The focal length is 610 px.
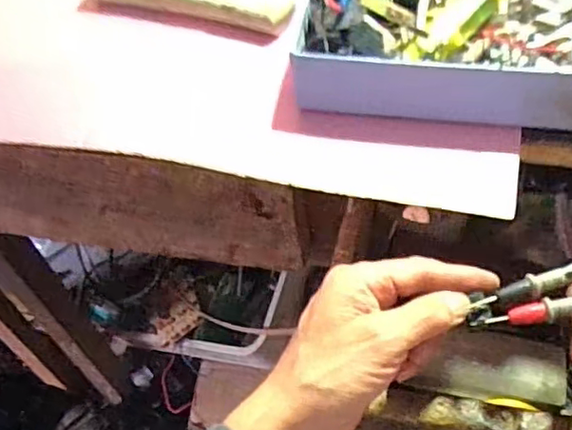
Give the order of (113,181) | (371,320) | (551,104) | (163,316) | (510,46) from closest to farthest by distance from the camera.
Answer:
(371,320) < (551,104) < (510,46) < (113,181) < (163,316)

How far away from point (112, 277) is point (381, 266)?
2.444ft

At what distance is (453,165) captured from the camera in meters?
0.37

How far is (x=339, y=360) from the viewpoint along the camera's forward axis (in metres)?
0.31

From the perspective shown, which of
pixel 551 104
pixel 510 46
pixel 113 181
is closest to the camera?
pixel 551 104

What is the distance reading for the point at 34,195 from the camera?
1.901 feet

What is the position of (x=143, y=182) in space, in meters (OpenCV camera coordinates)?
(-0.117, -0.025, 0.526)

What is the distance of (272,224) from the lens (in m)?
0.52

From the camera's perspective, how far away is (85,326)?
1.00 meters

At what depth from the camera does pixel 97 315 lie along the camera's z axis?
1.01 m

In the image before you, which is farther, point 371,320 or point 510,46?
point 510,46

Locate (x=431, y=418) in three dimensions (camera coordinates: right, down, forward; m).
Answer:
(0.087, 0.121, 0.345)

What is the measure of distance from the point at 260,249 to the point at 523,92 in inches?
10.74

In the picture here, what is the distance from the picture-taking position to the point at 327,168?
36.9cm

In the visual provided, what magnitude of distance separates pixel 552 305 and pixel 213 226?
1.037ft

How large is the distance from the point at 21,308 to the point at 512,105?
843 mm

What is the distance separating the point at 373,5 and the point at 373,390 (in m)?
0.24

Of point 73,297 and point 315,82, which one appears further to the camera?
point 73,297

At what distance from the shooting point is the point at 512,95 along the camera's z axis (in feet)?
1.17

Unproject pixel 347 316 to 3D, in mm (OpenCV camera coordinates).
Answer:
(33, 55, 319)

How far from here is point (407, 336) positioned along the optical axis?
310 millimetres

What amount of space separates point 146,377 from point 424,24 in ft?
3.08
